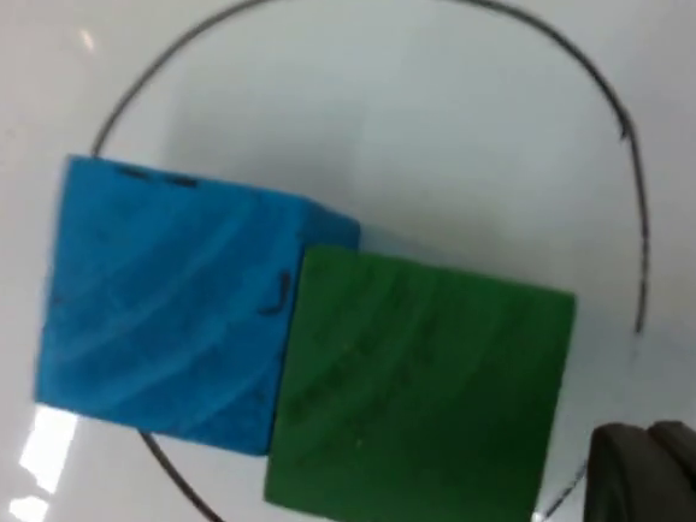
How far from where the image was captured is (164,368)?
0.452ft

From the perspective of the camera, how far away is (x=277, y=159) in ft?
0.617

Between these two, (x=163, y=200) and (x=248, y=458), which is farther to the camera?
(x=248, y=458)

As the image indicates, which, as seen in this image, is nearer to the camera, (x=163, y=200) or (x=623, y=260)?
(x=163, y=200)

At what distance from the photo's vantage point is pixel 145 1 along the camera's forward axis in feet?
0.639

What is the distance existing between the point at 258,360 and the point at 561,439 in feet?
0.272

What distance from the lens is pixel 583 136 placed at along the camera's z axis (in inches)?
6.84

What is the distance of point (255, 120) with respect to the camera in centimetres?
18.9

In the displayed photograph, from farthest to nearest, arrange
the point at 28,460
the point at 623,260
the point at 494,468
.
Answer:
the point at 28,460, the point at 623,260, the point at 494,468

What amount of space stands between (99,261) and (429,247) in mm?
78

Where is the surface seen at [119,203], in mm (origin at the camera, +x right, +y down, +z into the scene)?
(-43, -11, 141)

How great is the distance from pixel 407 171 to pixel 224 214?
0.198 ft

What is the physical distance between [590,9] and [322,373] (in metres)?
0.108

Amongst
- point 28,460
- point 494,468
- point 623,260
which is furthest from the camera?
point 28,460

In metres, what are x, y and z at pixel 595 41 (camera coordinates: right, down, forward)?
(0.058, -0.051, 0.173)

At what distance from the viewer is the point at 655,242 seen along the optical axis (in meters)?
0.171

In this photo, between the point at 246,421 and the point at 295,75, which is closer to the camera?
the point at 246,421

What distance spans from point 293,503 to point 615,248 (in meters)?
0.096

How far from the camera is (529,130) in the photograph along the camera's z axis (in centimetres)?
17.6

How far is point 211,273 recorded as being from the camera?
0.447 feet

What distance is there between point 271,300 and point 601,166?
89mm

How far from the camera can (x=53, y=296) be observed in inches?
5.59

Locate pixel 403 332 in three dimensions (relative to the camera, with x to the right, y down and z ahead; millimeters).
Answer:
(10, 13, 128)
